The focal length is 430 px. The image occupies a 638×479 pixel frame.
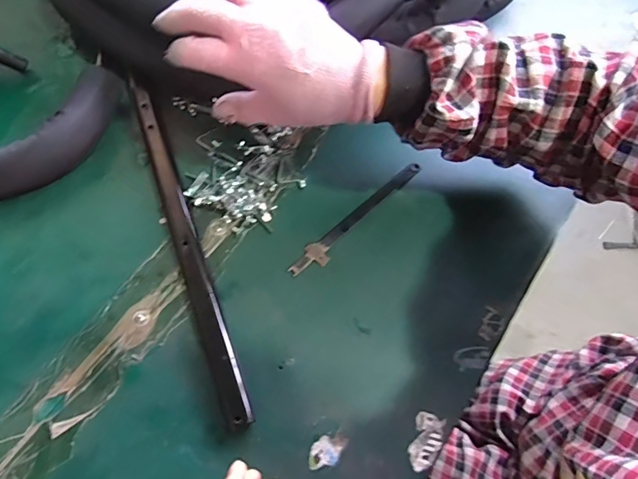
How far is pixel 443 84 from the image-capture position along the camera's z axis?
0.308 metres

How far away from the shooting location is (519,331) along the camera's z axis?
1139 millimetres

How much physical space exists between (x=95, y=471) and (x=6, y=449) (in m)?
0.077

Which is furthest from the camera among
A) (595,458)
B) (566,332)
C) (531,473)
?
(566,332)

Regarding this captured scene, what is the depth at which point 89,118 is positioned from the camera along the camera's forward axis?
1.349 feet

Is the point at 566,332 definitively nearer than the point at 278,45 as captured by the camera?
No

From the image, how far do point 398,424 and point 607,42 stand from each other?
536mm

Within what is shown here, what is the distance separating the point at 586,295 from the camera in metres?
1.089

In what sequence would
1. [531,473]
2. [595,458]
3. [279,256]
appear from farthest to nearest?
[531,473] → [279,256] → [595,458]

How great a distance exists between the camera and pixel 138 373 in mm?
350

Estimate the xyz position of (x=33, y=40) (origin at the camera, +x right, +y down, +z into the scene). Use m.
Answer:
(-0.348, -0.243, 0.492)

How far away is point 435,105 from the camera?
1.017 feet

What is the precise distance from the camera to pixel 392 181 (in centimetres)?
44.4

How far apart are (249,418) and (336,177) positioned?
0.805 ft

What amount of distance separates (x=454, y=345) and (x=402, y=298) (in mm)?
58

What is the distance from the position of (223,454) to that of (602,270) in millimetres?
1051

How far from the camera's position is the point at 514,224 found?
43.9cm

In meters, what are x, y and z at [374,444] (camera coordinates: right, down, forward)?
(0.043, 0.162, 0.345)

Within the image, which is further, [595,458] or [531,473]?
[531,473]

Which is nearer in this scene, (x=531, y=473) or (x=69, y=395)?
(x=69, y=395)

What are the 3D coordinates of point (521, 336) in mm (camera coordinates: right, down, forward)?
(505, 245, 1136)

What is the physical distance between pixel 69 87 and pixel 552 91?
1.574 feet

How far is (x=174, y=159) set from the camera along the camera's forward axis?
434mm
